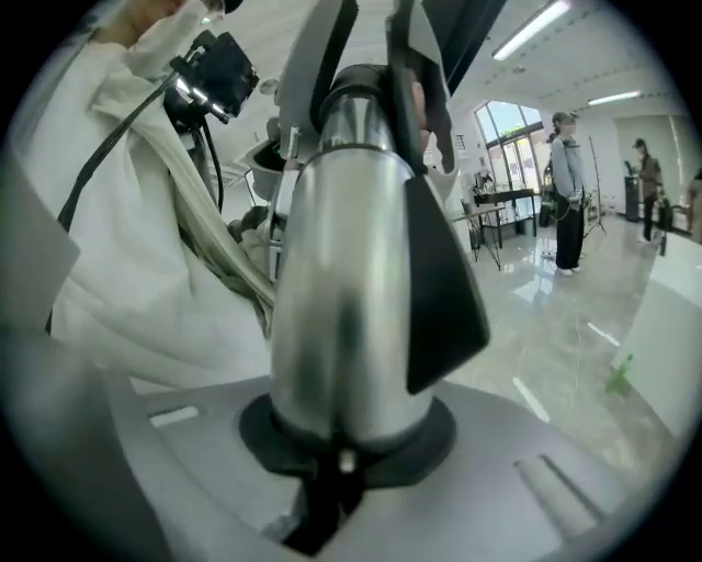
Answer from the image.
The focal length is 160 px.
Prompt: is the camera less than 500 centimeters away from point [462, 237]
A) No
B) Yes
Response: B

